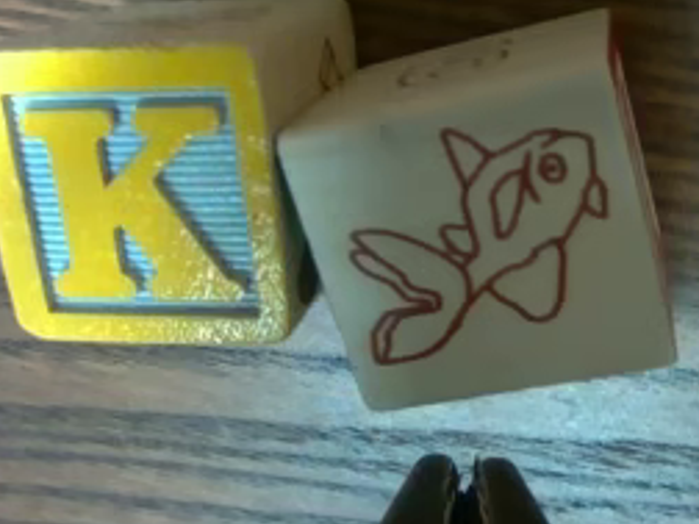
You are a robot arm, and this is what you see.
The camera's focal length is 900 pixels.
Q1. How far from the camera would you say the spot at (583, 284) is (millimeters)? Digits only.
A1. 79

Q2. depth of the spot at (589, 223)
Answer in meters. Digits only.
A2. 0.076

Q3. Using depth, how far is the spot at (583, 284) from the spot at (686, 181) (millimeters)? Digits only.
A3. 32

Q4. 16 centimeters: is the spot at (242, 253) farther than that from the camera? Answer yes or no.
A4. No

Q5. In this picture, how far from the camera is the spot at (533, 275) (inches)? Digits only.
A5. 3.1

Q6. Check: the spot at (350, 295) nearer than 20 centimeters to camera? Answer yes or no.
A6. Yes

